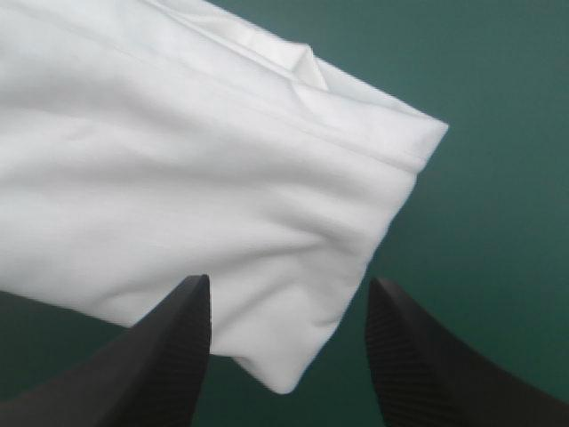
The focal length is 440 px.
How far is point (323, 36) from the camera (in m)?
0.201
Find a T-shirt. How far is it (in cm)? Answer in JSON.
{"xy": [178, 150], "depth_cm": 21.0}
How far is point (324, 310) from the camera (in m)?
0.218
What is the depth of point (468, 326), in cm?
21.4
